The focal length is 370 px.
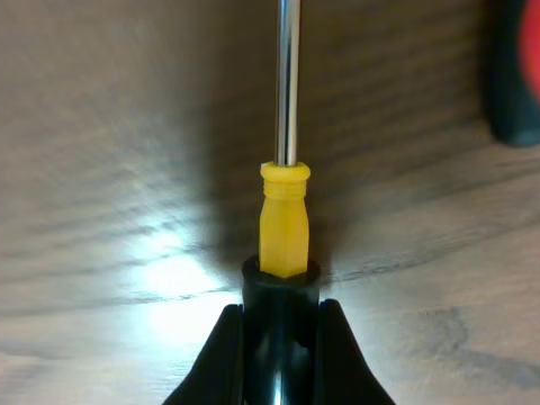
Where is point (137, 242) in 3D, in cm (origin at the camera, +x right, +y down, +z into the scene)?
(-3.8, 1.1, 10.3)

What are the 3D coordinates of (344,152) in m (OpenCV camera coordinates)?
(0.019, -0.013, 0.093)

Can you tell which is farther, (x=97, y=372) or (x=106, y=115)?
(x=97, y=372)

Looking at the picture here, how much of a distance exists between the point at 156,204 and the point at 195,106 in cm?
2.9

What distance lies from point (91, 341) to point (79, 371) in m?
0.014

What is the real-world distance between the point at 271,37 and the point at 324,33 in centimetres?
1.2

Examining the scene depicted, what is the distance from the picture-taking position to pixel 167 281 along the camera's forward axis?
10.7cm

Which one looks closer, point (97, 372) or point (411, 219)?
point (411, 219)

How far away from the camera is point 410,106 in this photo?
0.089 metres

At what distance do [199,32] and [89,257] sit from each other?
70mm

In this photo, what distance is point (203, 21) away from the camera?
0.276 feet

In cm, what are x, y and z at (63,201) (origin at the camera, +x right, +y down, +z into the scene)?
(-5.8, 0.0, 10.0)

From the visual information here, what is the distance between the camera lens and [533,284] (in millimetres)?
103

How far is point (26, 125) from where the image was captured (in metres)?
0.093

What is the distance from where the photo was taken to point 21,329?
0.377ft

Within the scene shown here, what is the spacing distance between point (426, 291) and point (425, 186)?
0.031m

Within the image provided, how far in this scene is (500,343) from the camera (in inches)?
4.31

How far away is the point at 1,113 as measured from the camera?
9.2 centimetres

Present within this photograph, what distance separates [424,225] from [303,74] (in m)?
0.050

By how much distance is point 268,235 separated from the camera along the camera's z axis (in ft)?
0.273

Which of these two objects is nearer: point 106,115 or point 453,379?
point 106,115
